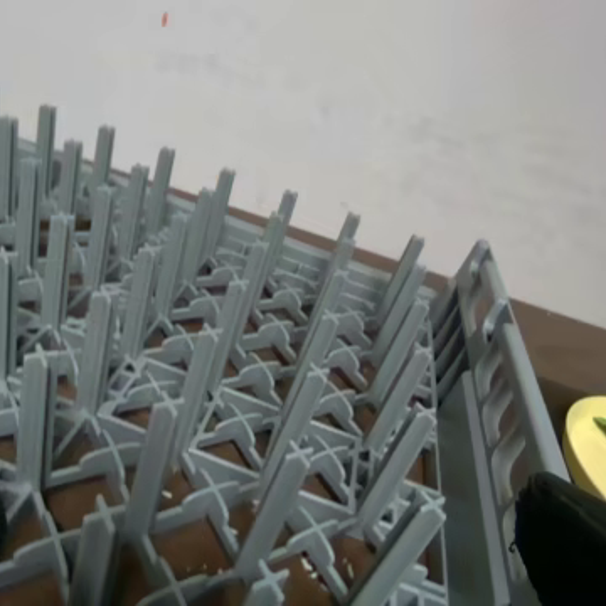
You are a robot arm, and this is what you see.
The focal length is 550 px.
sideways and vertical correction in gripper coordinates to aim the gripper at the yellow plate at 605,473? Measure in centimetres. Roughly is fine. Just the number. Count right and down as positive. (+25, +21)
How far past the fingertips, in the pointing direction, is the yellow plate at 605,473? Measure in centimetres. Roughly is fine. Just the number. 22
